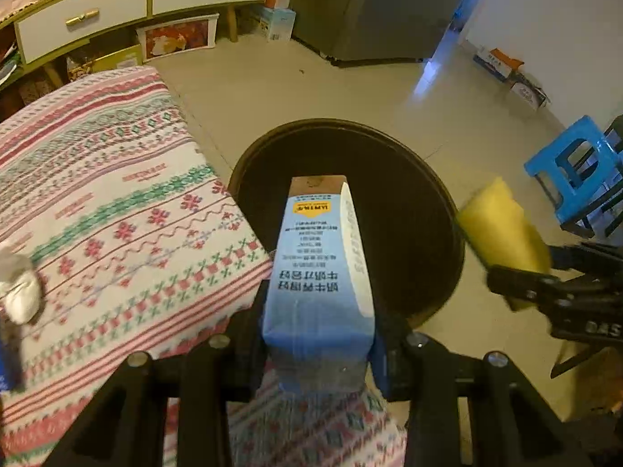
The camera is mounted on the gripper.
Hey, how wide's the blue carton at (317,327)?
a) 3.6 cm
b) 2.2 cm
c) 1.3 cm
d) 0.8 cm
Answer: a
